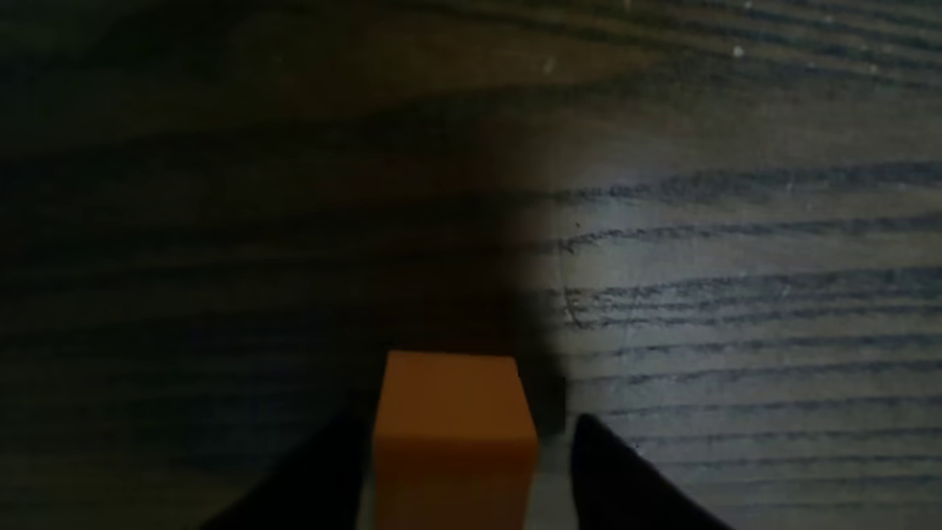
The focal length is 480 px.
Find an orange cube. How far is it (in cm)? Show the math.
Position in the image: (457, 443)
Opposite edges: (374, 440), (537, 440)
Span in pixels = 537 - 374 = 163 px
Actual span ≈ 2.5 cm
Distance from the camera = focal length · actual span / span in pixels = 480 · 2.5 / 163 = 7.4 cm
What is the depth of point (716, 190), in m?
0.09
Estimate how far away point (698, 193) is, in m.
0.09
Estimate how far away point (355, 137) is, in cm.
8.2
